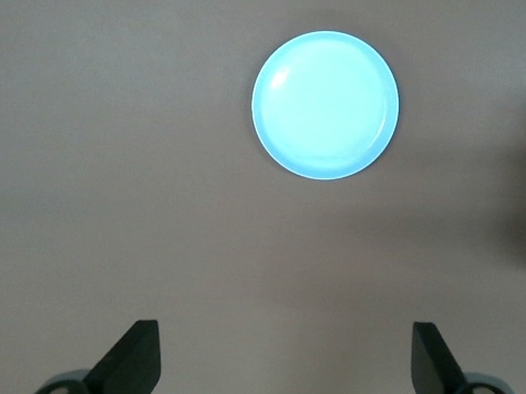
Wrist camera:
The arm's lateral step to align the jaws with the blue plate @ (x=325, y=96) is 2.6 centimeters right.
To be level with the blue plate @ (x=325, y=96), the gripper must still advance 40.5 centimeters.
